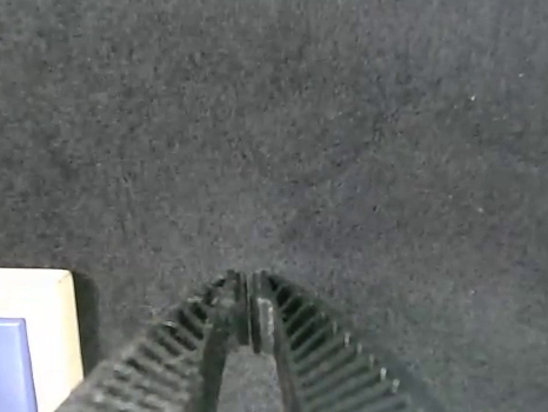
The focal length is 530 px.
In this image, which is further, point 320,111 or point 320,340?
point 320,111

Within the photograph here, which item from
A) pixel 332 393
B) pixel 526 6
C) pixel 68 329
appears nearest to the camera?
pixel 332 393

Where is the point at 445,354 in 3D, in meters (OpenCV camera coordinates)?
(0.046, 0.040, 0.144)

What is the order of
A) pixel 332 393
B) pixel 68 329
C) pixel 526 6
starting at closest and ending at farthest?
pixel 332 393, pixel 526 6, pixel 68 329

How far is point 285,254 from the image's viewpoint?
0.14m

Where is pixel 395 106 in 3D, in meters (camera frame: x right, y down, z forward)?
(0.030, -0.024, 0.131)

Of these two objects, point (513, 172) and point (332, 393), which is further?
point (513, 172)

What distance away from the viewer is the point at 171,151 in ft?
0.45

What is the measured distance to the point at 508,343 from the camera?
0.14 meters

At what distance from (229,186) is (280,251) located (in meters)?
0.02

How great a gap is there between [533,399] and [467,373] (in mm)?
20

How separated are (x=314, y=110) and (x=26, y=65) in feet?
0.24

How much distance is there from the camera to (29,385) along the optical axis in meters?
0.14

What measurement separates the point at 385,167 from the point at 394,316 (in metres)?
0.04

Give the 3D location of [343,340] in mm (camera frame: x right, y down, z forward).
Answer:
(14, 26, 103)

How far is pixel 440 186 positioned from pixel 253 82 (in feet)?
0.17

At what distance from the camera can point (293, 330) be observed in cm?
11.0

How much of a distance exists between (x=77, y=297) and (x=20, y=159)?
3.9cm

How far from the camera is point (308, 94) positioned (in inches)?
5.18

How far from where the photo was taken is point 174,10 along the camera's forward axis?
12.9 centimetres

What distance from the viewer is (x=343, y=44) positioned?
0.422ft

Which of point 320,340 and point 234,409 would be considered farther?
point 234,409

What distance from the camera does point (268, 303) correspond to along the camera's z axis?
0.385 ft
